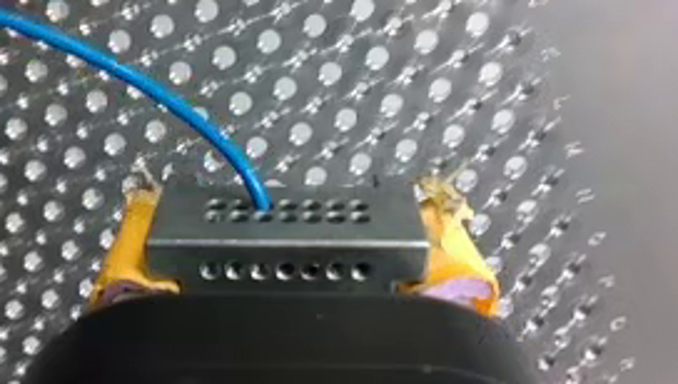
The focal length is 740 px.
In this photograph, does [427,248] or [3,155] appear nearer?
[427,248]

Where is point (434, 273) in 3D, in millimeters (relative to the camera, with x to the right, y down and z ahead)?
(15, 13, 117)

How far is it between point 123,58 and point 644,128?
0.21 metres

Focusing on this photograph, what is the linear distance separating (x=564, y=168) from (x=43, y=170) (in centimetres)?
22.5

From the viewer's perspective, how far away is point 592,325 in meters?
0.34

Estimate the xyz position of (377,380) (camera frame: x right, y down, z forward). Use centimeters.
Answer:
(0.4, 1.9, 7.8)

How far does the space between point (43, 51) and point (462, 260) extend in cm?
24.8

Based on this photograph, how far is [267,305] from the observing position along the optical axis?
87mm

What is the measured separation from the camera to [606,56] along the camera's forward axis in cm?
29.6

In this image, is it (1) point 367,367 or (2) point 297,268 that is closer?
(1) point 367,367

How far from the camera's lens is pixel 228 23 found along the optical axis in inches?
11.84

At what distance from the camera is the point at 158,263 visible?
0.11m

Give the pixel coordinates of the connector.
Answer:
(260,193)

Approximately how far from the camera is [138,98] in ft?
1.03

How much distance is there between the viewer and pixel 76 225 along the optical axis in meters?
0.34

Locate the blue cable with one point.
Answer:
[8,21]

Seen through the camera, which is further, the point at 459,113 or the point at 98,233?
the point at 98,233

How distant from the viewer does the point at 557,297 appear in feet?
1.09
